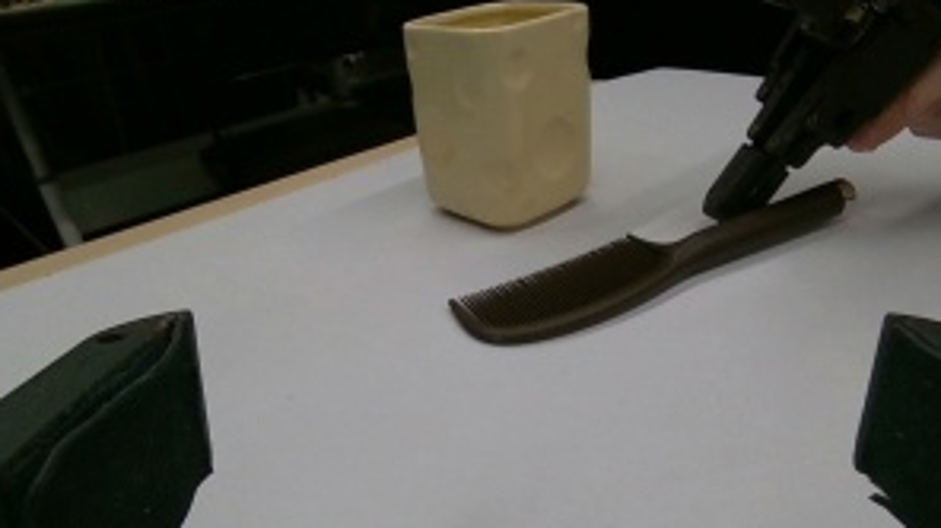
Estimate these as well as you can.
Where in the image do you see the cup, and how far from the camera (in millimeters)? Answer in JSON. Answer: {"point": [500, 106], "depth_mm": 358}
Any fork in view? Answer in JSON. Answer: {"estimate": false}
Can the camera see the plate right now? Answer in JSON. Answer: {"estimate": false}
